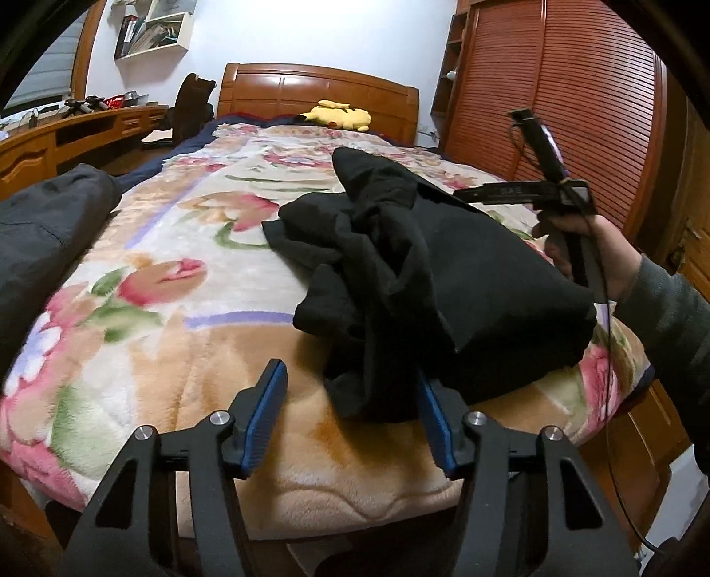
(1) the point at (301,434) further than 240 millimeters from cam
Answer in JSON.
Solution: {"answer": false}
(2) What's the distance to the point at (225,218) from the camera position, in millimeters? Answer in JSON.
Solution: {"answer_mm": 310}
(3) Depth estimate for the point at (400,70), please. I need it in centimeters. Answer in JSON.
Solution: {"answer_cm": 149.9}
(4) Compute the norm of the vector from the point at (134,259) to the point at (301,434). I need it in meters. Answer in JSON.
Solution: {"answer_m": 0.228}
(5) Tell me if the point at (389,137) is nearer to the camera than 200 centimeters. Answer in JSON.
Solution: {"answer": true}
